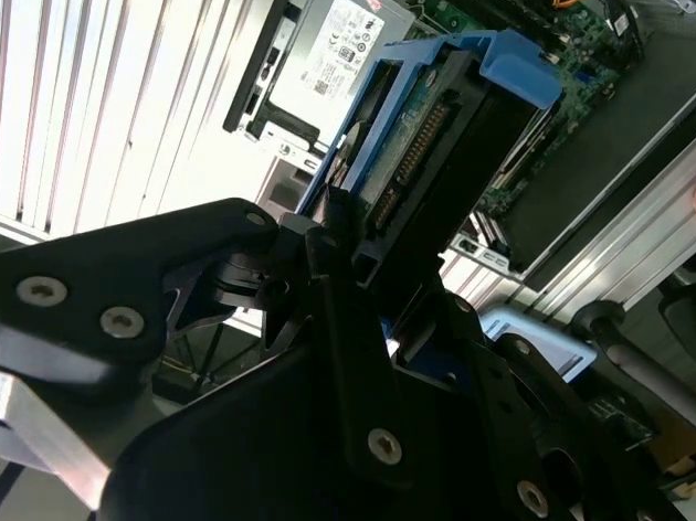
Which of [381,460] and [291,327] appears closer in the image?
[381,460]

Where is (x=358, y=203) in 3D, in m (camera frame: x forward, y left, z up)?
(0.147, -0.004, 0.019)

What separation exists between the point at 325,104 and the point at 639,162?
28.4 cm

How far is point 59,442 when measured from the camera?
0.205 feet

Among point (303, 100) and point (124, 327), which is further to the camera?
point (303, 100)

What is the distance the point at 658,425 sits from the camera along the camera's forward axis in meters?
2.04

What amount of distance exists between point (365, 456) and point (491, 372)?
0.04 m

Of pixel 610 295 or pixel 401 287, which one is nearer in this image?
pixel 401 287

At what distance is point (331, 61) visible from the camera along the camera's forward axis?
1.181ft

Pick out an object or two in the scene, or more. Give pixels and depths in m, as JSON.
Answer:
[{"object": "disk", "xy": [420, 148], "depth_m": 0.117}]

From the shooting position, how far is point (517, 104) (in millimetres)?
105

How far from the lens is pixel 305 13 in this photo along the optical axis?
0.34m

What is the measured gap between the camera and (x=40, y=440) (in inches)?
2.56

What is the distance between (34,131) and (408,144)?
0.63 m

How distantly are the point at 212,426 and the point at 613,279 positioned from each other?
0.74 m

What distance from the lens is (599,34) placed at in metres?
0.46

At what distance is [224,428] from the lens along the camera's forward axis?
64 millimetres

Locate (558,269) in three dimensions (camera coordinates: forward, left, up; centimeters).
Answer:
(44.9, -21.6, -1.0)
